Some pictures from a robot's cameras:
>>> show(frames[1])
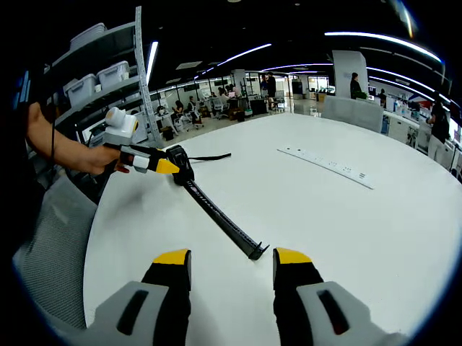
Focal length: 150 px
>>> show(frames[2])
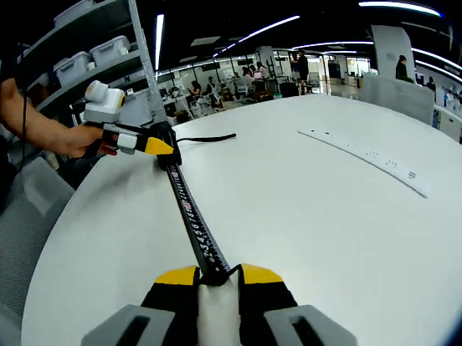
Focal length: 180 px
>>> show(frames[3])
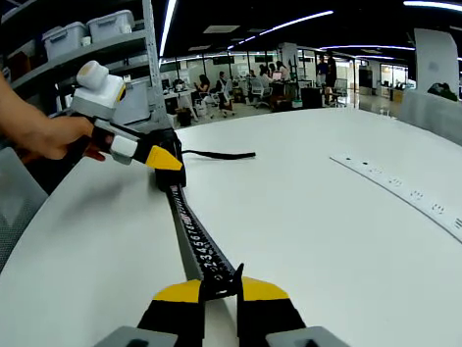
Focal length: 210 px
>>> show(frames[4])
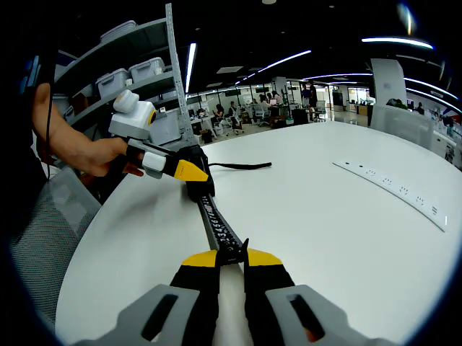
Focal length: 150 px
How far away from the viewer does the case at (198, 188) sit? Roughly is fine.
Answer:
239 mm.
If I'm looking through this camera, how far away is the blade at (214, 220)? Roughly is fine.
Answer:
163 mm.
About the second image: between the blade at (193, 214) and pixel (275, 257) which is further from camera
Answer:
The blade at (193, 214).
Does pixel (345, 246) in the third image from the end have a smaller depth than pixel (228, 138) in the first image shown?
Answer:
Yes.
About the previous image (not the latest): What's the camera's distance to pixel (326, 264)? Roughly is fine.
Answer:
153 mm.
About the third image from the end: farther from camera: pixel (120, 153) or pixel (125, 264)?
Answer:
Pixel (120, 153).
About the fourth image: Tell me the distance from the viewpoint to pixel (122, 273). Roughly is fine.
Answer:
123 mm.
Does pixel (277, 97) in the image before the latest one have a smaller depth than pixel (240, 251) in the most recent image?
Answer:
No.
